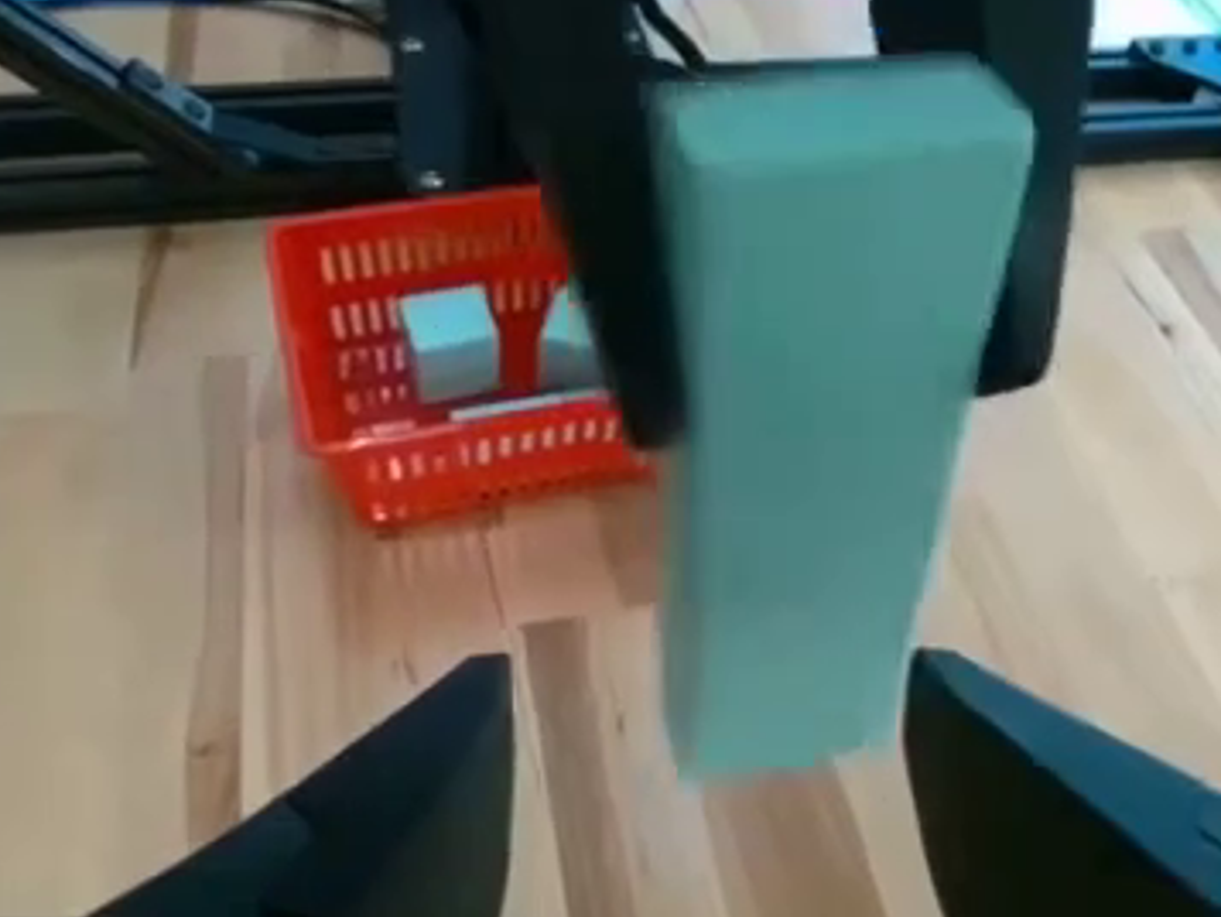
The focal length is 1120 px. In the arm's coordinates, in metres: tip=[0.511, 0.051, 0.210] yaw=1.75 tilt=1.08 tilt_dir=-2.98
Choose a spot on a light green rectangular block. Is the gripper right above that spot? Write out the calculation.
Light green rectangular block: pixel (843, 176)
Spot straight below the gripper: below the picture
Offset right in the picture ≈ 0.005 m
Offset up in the picture ≈ 0.022 m
Picture right, in the arm's axes = (cos(yaw), sin(yaw)) = (cos(1.75), sin(1.75)) = (-0.178, 0.984)
Picture up, in the arm's axes = (-sin(yaw), cos(yaw)) = (-0.984, -0.178)
Move = offset right * picture right + offset up * picture up = 0.005 * (-0.178, 0.984) + 0.022 * (-0.984, -0.178) = (-0.023, 0.001) m
Target = tip + move = (0.511, 0.051) + (-0.023, 0.001) = (0.488, 0.052) m
Length of the move = sqrt((-0.023)^2 + 0.001^2) = 0.023 m
Lined up (within 0.02 m)? 0.023 >= 0.02, so no
